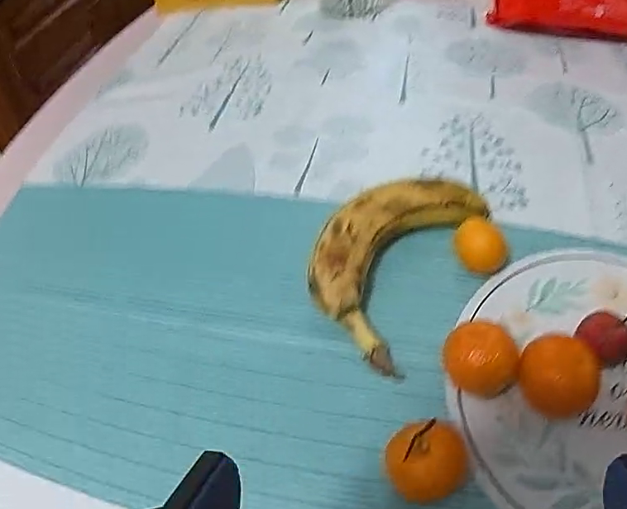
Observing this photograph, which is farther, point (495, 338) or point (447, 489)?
point (495, 338)

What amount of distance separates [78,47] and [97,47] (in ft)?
0.32

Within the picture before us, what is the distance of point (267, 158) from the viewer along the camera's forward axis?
0.40 m

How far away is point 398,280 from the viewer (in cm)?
31.0

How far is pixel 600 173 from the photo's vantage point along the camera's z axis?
0.36 m

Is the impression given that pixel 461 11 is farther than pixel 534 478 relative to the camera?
Yes

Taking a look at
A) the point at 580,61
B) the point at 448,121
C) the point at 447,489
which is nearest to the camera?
the point at 447,489

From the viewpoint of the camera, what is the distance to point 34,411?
280mm

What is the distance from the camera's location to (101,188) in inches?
15.82

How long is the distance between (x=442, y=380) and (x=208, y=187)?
0.23 m

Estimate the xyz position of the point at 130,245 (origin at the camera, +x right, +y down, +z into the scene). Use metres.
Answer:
(-0.134, -0.009, 0.355)

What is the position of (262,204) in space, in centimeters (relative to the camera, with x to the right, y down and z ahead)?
(-3.7, -3.6, 36.5)

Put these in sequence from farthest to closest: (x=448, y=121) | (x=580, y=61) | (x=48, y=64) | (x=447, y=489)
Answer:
(x=48, y=64)
(x=580, y=61)
(x=448, y=121)
(x=447, y=489)

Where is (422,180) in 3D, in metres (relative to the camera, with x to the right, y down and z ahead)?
(0.069, -0.049, 0.325)

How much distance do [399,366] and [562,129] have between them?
0.897ft

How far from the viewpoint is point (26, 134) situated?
488mm

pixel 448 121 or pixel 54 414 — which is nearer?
pixel 54 414

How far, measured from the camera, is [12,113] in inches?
45.07

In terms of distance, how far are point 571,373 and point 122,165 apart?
1.243ft

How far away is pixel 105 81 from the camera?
0.53 m

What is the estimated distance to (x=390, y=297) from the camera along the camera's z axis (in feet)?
0.99

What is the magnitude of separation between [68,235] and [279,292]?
190 millimetres

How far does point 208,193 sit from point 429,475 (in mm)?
260
